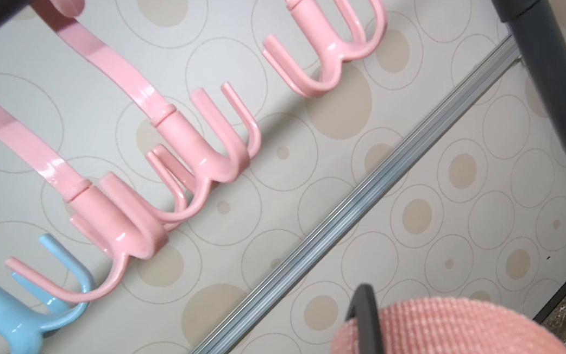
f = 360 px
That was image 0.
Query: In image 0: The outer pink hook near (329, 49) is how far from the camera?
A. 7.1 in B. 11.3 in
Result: A
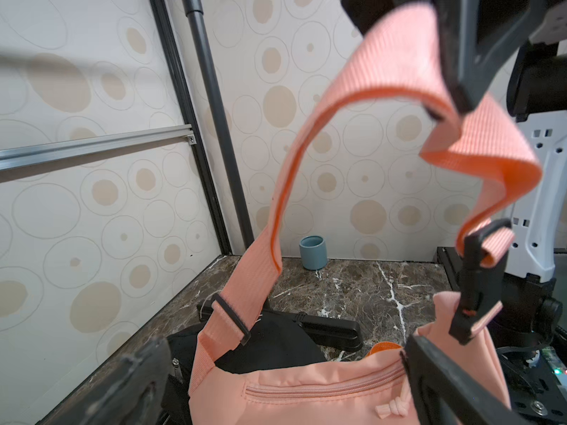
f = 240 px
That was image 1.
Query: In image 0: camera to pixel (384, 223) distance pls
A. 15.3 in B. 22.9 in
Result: B
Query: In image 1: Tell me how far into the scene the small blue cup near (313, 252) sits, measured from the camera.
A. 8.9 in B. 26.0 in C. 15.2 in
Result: B
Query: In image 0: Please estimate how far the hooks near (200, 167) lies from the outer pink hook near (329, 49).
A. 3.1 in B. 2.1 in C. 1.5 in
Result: A
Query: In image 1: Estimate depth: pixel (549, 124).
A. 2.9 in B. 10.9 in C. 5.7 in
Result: B
